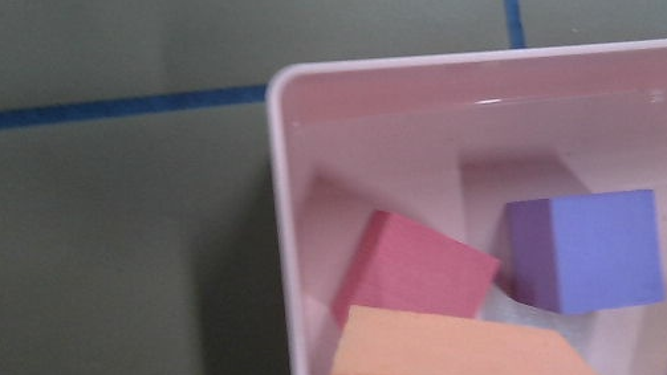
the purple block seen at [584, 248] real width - 8.1 cm
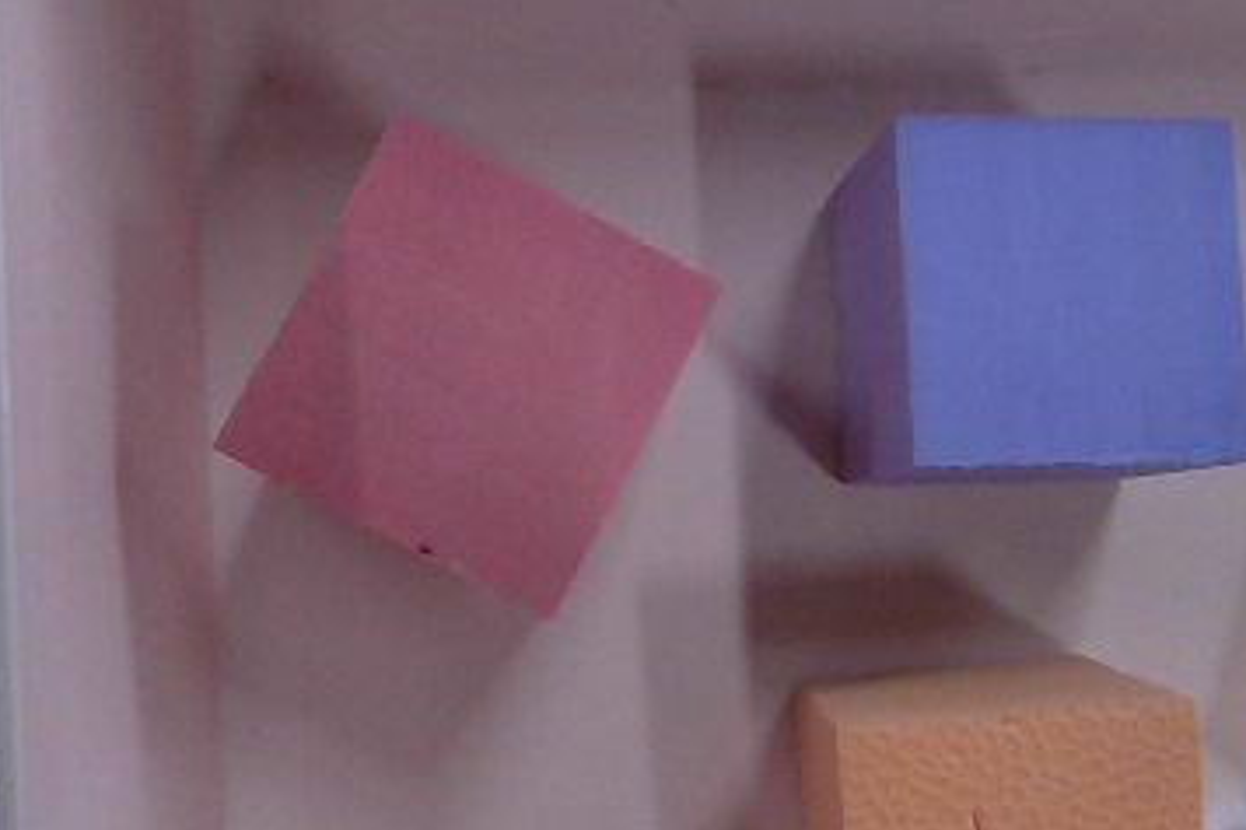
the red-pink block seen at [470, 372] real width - 6.2 cm
